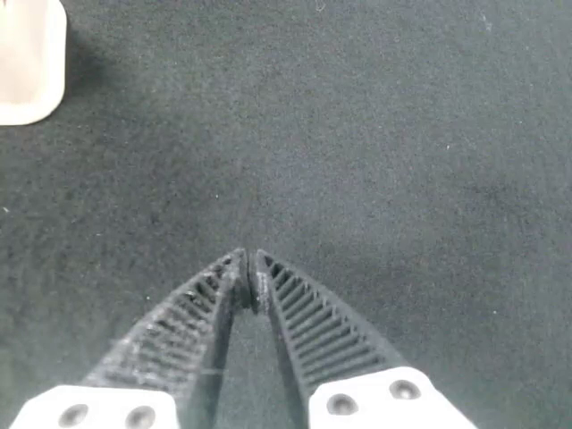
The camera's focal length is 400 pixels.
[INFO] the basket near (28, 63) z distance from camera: 0.17 m
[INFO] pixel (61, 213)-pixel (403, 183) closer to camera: pixel (61, 213)
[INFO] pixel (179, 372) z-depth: 0.08 m
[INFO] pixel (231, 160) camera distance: 0.19 m
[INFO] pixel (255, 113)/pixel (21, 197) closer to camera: pixel (21, 197)
